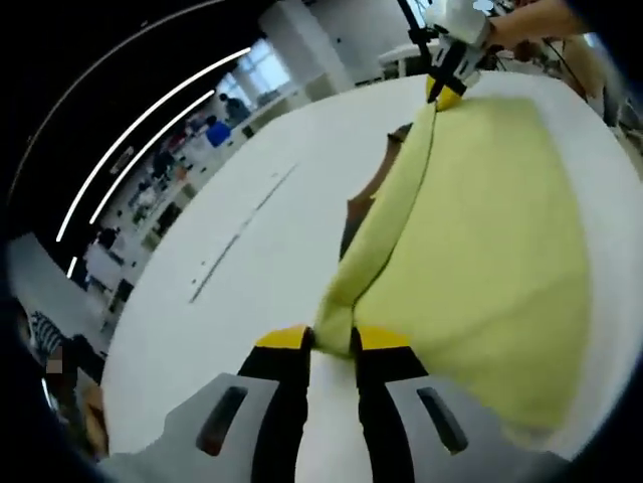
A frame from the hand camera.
distance from camera to the yellow garment @ 482,231 (m): 0.123
nearest to cam (the big white table @ 231,303|the spot at 160,143): big white table @ 231,303
camera range to the spot at 401,379 (m): 0.064
the spot at 385,256 camera distance (m): 0.150
depth to the spot at 219,278 (m): 0.254
Euclidean distance the yellow garment @ 482,231 to the spot at 445,169 (m): 0.079
the spot at 358,181 minus the spot at 445,169 depth (m): 0.060
depth reading for the spot at 328,373 (m): 0.119
